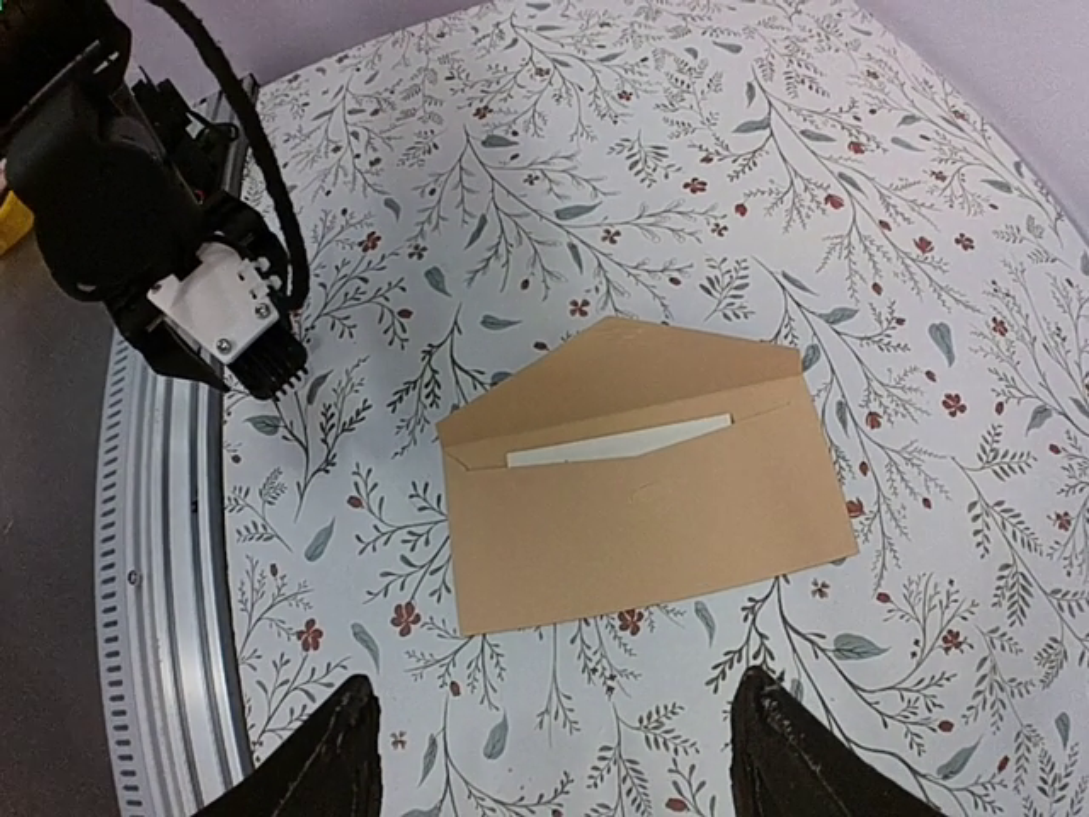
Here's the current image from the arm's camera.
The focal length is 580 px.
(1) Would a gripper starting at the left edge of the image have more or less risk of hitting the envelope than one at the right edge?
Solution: less
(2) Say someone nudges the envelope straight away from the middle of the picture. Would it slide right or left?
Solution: right
